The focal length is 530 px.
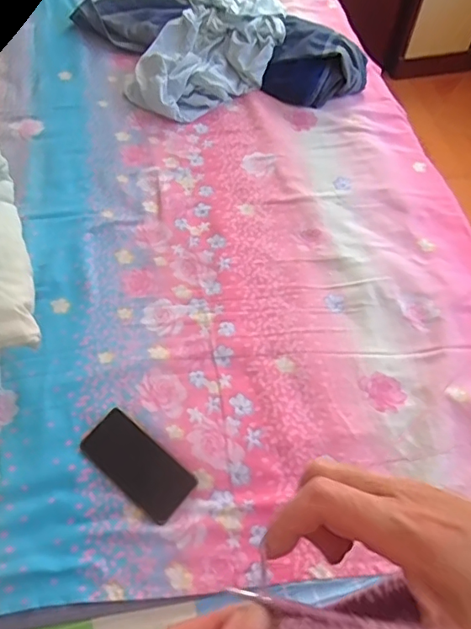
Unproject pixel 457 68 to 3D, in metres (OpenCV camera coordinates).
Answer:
(0.902, -0.996, 2.168)

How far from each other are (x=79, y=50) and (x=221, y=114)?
1.386 ft

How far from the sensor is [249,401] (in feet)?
2.606

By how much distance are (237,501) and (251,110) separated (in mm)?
835

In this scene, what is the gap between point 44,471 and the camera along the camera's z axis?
73.2 cm

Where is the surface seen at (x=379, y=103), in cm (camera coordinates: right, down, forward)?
(33.2, -48.6, 122.7)

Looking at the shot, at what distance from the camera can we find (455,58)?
2.143 metres

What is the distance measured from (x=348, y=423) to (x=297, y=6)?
4.016ft

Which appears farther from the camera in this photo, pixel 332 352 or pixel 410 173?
pixel 410 173

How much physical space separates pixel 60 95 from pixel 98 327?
25.70 inches

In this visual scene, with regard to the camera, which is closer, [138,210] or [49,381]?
[49,381]

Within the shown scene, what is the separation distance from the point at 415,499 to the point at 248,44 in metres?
1.182

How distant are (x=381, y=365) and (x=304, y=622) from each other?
25.58 inches

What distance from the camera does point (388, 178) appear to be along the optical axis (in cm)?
106.0

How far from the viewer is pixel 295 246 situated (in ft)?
3.168

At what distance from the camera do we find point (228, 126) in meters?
1.149

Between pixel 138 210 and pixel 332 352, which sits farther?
pixel 138 210

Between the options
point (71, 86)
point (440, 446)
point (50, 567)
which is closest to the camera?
point (50, 567)

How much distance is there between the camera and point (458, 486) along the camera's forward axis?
0.754 m

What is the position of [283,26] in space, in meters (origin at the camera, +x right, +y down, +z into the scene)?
(0.108, -0.651, 1.203)

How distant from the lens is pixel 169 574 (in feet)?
2.227

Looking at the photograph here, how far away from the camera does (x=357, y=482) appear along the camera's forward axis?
0.245 metres

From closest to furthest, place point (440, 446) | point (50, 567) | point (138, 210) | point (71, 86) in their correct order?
point (50, 567), point (440, 446), point (138, 210), point (71, 86)
